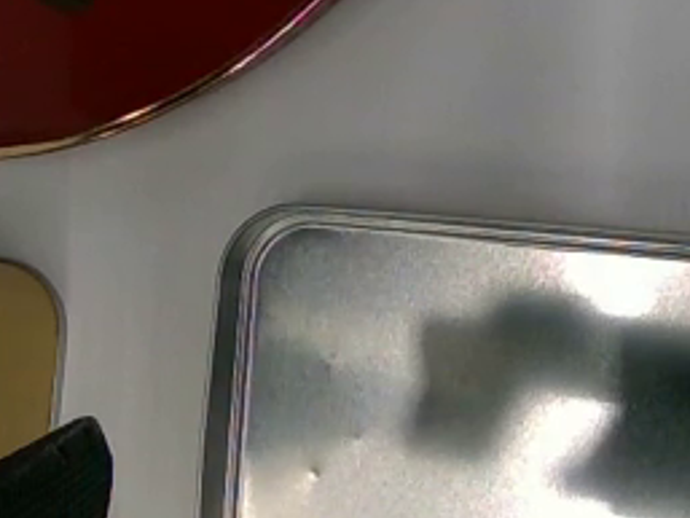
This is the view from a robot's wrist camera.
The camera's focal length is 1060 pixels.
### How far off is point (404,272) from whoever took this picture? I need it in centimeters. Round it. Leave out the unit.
27

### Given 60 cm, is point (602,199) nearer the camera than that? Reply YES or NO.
YES

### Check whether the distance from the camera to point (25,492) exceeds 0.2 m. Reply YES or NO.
NO

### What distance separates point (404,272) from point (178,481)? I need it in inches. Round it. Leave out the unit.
3

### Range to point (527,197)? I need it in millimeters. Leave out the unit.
263

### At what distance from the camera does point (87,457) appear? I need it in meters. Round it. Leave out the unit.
0.14

